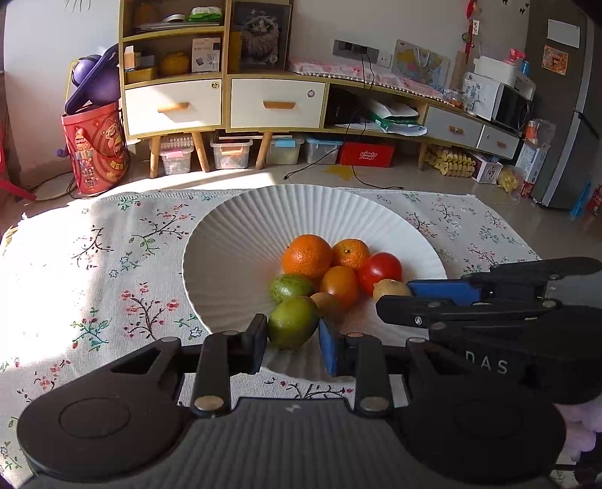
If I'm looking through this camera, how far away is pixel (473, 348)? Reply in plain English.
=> That's 85 mm.
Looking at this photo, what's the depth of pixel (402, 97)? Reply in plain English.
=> The camera is 1174 mm from pixel (402, 97).
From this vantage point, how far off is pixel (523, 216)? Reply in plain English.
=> The depth is 1268 mm.
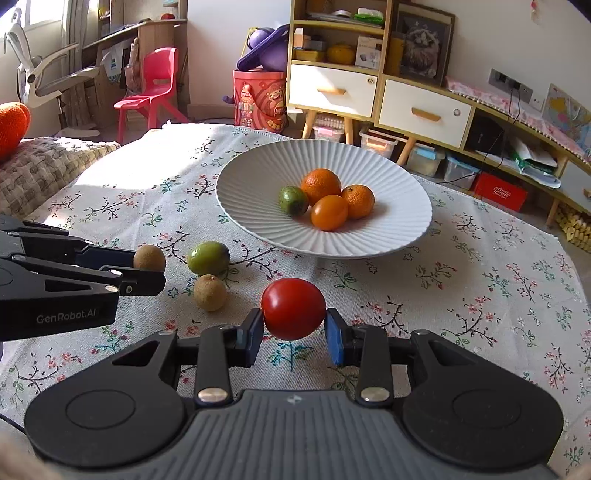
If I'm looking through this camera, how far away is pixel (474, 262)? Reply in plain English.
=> That's 254 mm.
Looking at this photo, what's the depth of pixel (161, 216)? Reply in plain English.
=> The camera is 265 mm from pixel (161, 216).
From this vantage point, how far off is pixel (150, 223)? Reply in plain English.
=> The depth is 259 mm.
